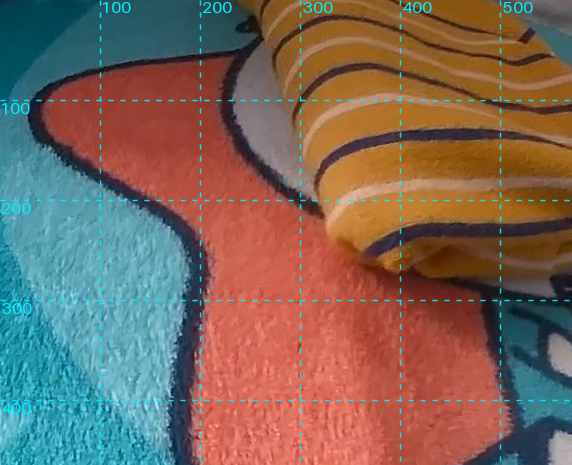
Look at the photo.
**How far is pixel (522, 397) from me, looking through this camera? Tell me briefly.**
19.9 cm from the camera.

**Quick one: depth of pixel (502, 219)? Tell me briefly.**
Maybe 19.1 cm.

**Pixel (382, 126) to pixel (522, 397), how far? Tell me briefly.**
roughly 12.5 cm

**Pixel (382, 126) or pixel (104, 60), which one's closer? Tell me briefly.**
Going with pixel (382, 126).

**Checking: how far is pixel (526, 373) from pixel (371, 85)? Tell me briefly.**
13.9 cm

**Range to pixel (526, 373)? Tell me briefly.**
Looks like 20.7 cm.

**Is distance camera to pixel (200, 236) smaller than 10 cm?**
No.

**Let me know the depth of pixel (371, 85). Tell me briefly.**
20.8 cm from the camera.

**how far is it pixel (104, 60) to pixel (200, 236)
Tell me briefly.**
15.2 cm

